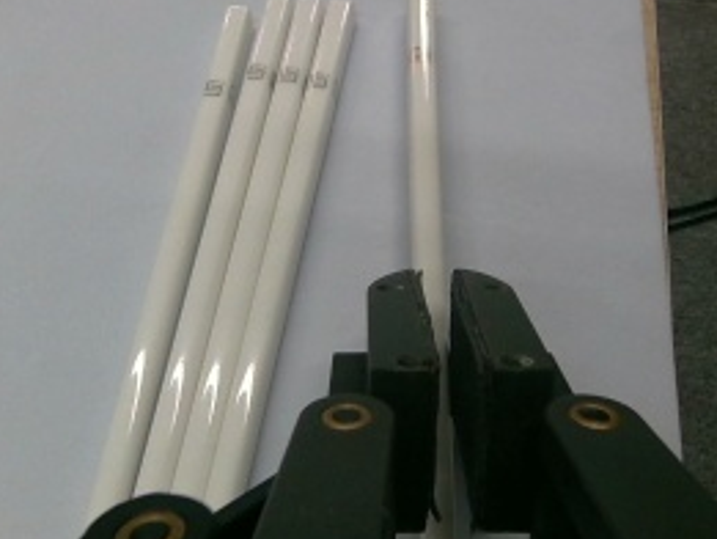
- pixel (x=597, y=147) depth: 14.3 cm
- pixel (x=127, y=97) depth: 16.1 cm
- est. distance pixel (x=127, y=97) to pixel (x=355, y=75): 6.0 cm
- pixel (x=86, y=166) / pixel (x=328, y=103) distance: 6.1 cm
